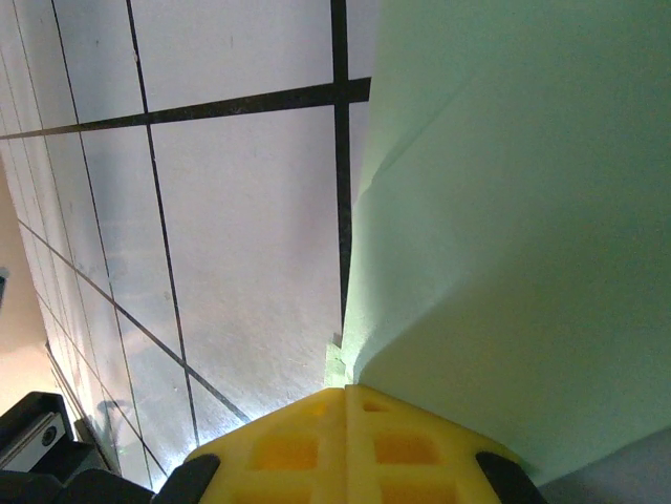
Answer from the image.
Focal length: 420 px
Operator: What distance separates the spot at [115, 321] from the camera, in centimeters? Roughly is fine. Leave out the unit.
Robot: 26
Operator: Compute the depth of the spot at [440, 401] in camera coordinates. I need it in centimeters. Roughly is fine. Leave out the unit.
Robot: 8
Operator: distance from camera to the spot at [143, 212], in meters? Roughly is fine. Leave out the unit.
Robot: 0.17
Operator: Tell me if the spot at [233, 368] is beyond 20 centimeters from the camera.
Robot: no
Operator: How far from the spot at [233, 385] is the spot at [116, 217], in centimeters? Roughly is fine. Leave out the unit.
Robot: 11
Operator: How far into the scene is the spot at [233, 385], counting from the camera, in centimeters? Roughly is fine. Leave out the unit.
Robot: 14
